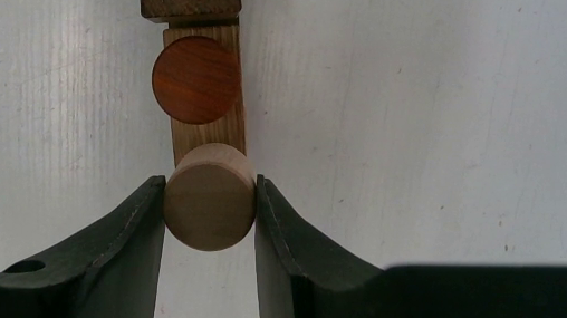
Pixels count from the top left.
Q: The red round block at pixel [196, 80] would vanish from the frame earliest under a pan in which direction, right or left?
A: Right
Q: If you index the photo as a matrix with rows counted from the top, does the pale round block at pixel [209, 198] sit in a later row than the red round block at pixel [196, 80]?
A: Yes
